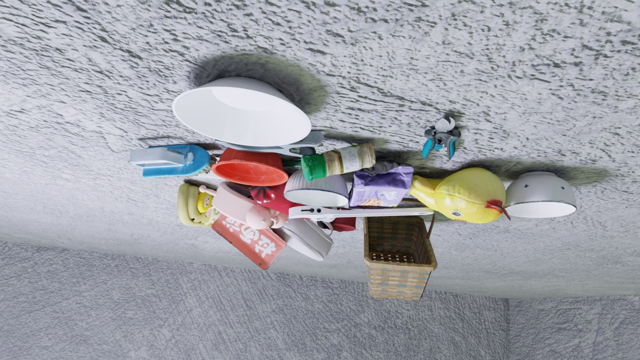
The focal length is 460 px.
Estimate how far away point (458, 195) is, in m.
0.75
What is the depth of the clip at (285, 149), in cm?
71.5
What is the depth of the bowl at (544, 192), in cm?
78.3
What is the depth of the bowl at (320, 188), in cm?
83.5
